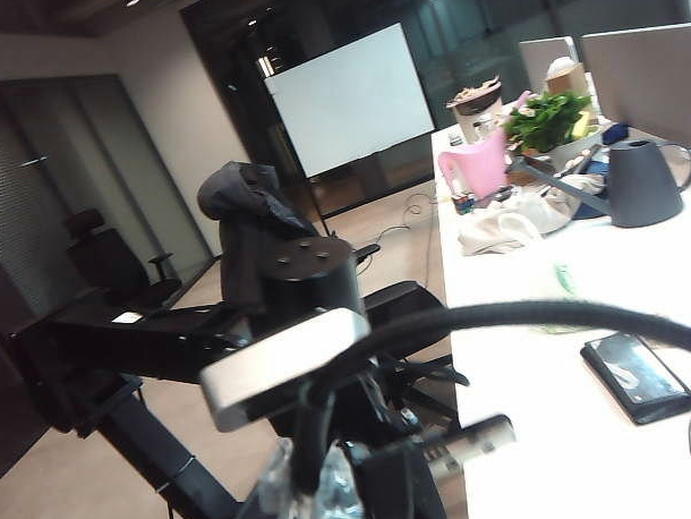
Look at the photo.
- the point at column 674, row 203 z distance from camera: 109.7 cm
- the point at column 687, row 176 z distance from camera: 119.9 cm
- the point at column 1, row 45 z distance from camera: 414.5 cm
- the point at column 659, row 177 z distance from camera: 108.2 cm
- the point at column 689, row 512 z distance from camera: 51.4 cm
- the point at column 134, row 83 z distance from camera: 530.4 cm
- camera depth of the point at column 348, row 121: 415.4 cm
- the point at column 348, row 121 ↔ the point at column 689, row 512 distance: 390.2 cm
